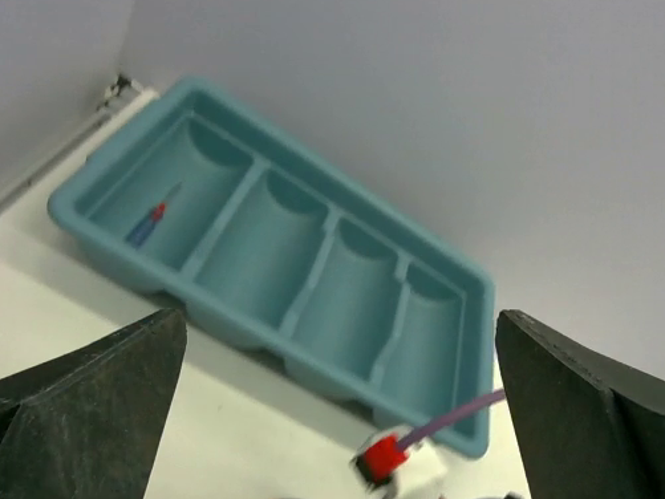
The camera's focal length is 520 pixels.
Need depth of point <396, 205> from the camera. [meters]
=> Maybe 0.77 meters.
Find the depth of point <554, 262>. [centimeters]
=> Somewhere near 77 centimeters.
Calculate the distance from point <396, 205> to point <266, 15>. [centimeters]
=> I get 31 centimeters.
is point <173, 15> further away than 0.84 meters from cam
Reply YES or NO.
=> NO
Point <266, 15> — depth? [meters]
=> 0.64 meters.
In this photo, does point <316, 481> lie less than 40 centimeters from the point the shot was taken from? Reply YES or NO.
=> NO
